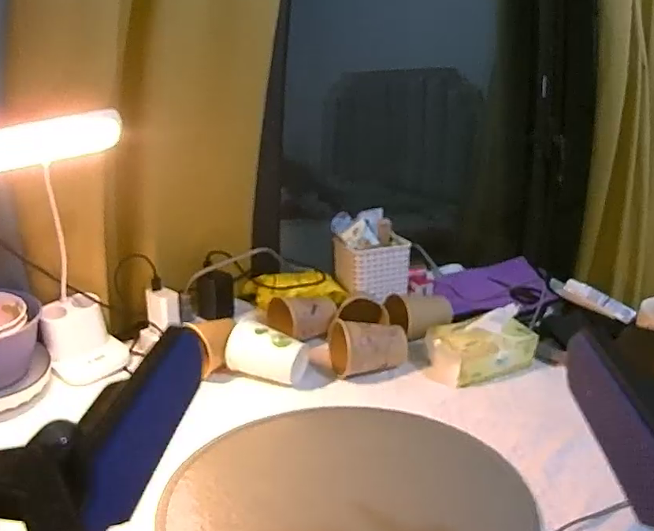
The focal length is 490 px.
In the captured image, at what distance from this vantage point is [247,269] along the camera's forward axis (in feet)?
2.47

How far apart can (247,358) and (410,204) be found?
0.64 meters

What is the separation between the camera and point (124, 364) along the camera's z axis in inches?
22.49

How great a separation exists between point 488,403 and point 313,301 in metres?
0.28

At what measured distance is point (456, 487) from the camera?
390 mm

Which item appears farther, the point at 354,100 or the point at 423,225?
the point at 423,225

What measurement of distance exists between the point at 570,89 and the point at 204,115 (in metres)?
1.02

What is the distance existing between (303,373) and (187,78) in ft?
1.32

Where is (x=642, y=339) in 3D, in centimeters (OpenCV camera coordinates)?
(11.5, 3.2, 15.0)

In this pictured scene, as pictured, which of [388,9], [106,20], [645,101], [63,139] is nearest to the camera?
[63,139]

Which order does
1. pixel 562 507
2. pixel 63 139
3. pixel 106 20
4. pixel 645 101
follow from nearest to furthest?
pixel 562 507 < pixel 63 139 < pixel 106 20 < pixel 645 101

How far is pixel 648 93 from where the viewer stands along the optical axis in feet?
3.31

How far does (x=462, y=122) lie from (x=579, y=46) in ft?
1.44

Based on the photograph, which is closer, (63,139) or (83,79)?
(63,139)

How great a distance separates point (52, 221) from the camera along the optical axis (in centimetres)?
52.0

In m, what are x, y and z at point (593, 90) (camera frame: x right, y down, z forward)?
(0.713, -0.456, 1.087)

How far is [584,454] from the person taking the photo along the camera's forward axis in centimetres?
40.9

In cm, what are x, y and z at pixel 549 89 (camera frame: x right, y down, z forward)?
(59.6, -46.5, 113.2)

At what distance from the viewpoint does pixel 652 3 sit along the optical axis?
3.123ft

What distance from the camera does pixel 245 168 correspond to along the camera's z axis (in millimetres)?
667

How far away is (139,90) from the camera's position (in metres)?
0.55

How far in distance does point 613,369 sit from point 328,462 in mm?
385

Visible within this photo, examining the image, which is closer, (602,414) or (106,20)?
(602,414)
